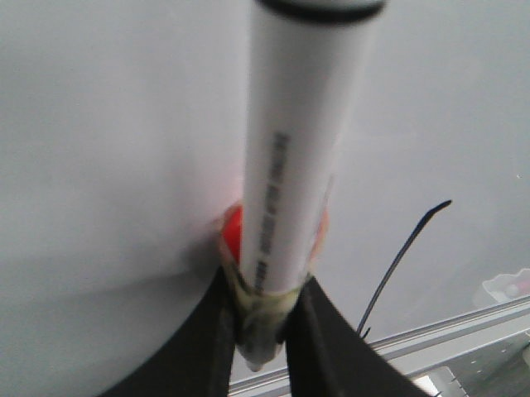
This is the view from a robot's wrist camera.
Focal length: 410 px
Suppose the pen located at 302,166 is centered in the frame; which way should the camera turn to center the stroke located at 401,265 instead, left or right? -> right
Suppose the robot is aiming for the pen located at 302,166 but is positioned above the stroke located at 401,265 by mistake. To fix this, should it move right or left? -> left
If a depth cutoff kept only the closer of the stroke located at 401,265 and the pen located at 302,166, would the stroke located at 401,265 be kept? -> no
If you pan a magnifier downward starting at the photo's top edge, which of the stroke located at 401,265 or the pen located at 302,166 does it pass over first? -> the pen
